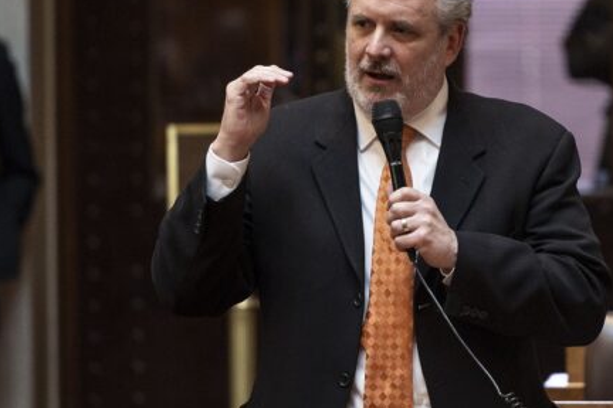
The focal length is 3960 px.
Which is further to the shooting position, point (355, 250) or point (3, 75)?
point (3, 75)

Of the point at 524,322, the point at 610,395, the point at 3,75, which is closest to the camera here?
the point at 524,322

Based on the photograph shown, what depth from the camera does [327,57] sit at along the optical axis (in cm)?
1600

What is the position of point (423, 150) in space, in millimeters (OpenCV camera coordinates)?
(221, -101, 7481)

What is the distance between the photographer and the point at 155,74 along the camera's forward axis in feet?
52.8

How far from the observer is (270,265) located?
24.0ft

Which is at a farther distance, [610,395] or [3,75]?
[3,75]

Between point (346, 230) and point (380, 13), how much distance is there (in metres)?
0.41

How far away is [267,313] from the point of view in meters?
7.30

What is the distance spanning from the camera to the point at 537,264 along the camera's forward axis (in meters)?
6.97

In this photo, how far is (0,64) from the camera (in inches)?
588

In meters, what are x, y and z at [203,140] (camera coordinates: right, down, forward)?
(-0.32, -0.19, 12.22)

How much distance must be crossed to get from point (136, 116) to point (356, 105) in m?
8.77

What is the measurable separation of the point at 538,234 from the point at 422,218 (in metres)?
0.87

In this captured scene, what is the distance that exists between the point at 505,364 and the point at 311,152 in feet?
1.91

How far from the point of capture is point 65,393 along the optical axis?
16.2 meters

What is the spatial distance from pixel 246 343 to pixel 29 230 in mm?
2415

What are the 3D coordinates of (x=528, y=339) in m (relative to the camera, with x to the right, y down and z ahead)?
(0.41, 0.25, 7.34)

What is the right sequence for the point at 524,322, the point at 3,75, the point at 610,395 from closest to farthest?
the point at 524,322 → the point at 610,395 → the point at 3,75

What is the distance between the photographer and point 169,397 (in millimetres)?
16127

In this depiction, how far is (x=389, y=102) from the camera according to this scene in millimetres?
6947

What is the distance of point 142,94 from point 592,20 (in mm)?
1851
